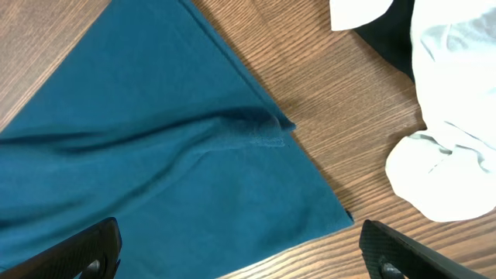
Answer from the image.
Along where the gripper points, the separation between its tips and the black garment at (x=384, y=33) is 13.5 centimeters.
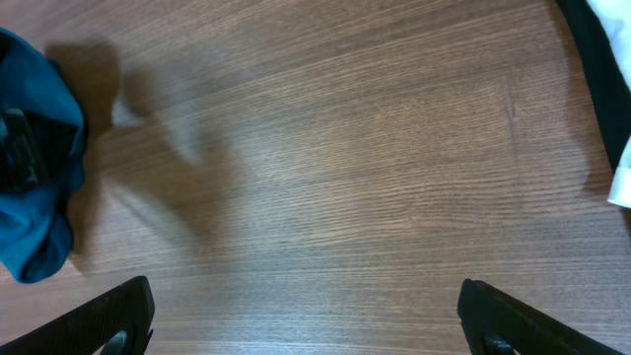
Along where the gripper points, the separation between its tips and the blue cloth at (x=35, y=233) is 18.8 centimeters.
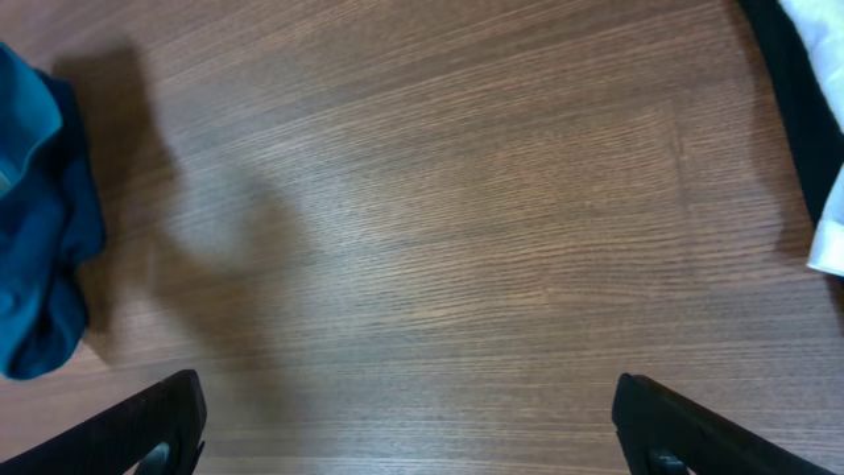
Along where the gripper points, the separation between its tips and the blue garment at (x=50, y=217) is 20.7 centimeters.
